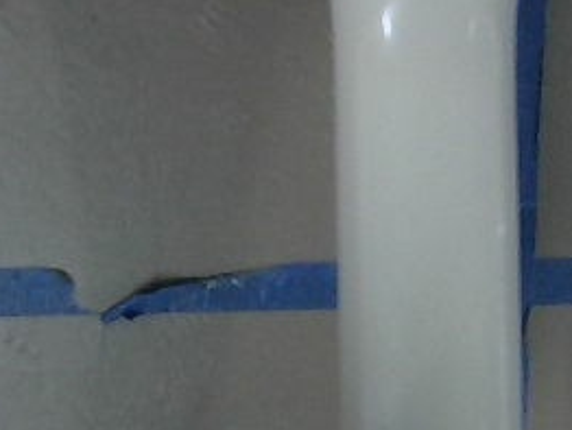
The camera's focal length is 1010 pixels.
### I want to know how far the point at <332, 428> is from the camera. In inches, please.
Approximately 8.1 inches.

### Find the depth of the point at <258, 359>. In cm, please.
Somewhere near 20.1 centimetres.

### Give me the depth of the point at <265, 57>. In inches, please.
It's 7.2 inches away.

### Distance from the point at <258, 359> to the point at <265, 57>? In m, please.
It comes to 0.060 metres.

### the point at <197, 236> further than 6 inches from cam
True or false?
true

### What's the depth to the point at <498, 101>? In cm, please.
12.1 centimetres from the camera.

